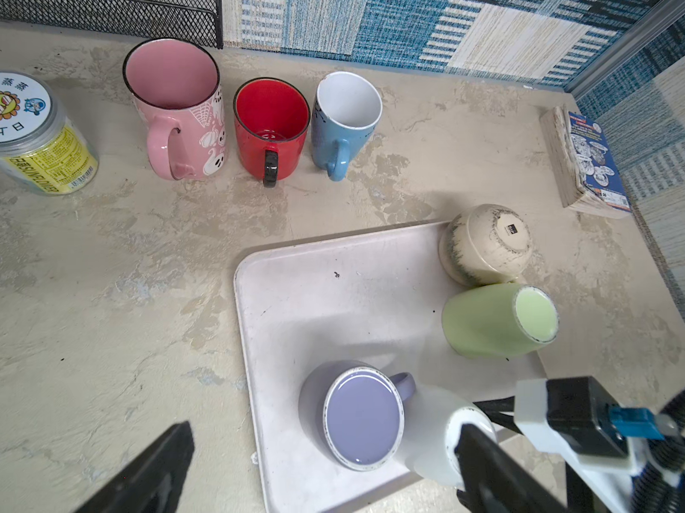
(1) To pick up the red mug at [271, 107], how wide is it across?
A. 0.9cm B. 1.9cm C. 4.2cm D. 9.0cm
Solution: D
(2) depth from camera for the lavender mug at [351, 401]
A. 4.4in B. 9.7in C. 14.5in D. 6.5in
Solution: B
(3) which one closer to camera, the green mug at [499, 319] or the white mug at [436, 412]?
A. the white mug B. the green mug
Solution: A
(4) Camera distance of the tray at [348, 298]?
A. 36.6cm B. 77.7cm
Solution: A
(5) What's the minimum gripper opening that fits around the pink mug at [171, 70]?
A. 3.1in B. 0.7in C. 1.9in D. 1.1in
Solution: A
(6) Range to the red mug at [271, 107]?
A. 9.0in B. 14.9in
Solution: B
